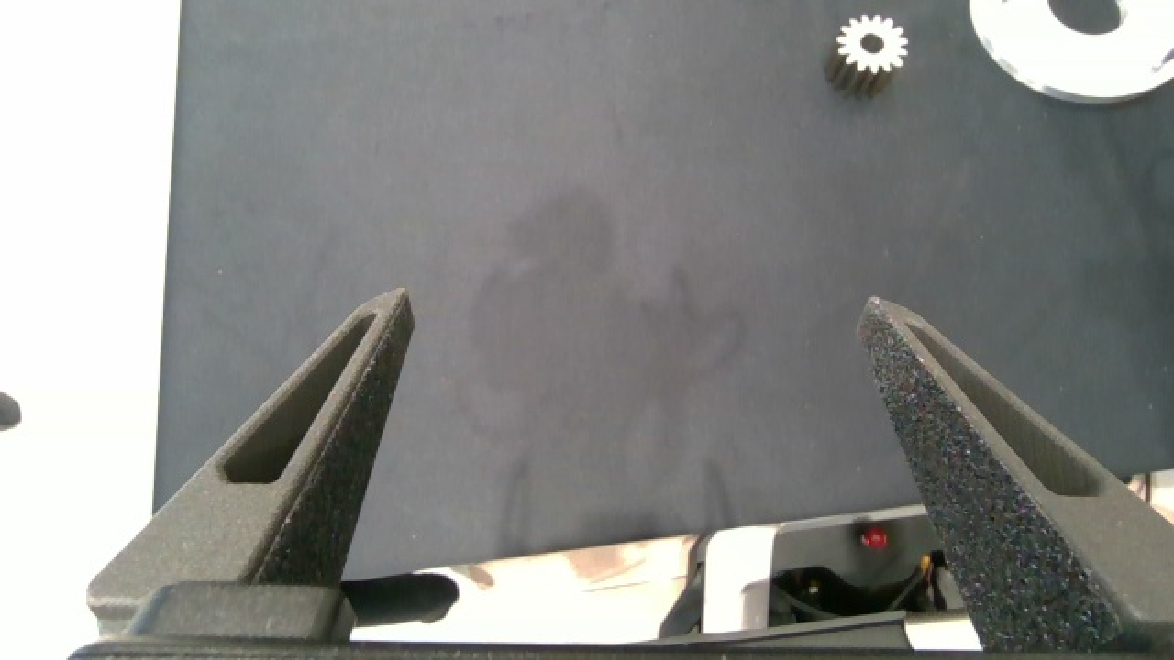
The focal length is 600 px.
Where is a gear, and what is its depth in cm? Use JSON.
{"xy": [870, 52], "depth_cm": 37.7}
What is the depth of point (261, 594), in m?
0.063
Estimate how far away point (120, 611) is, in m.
0.064
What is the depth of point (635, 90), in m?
0.394
